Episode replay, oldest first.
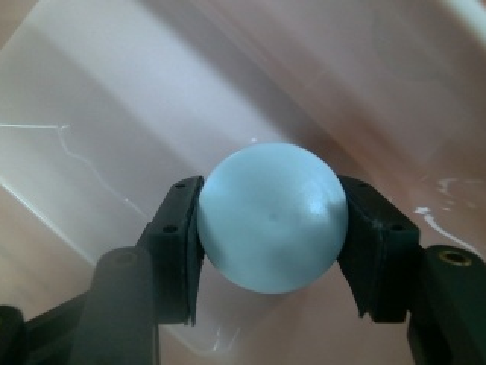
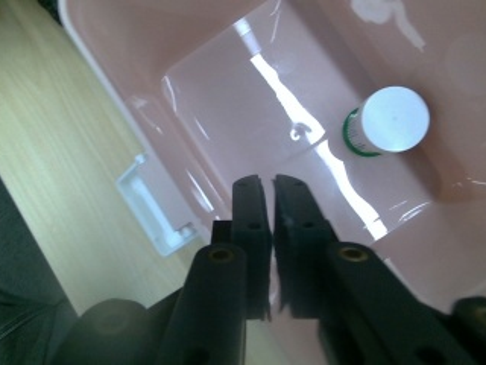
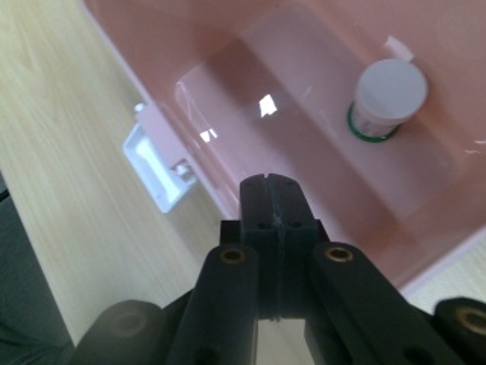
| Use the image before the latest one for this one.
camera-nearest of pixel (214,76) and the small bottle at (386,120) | the small bottle at (386,120) |
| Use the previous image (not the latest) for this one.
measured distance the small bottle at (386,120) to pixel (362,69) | 0.07 metres |
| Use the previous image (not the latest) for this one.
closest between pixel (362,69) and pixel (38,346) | pixel (362,69) |
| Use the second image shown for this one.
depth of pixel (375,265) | 0.07 metres |
